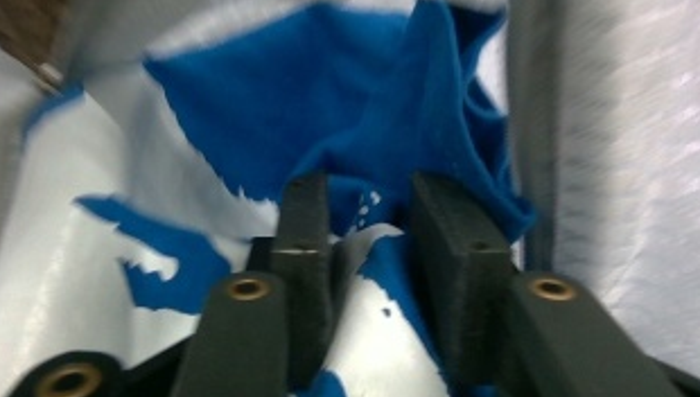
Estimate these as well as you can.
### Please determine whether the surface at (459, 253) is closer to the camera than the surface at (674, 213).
Yes

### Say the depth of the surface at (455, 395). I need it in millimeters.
~75mm

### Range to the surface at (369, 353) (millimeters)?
~72mm

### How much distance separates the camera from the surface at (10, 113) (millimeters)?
~172mm

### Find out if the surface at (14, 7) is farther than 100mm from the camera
Yes

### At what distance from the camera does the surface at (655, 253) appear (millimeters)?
~153mm

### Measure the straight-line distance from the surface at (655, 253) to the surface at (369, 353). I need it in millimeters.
~122mm

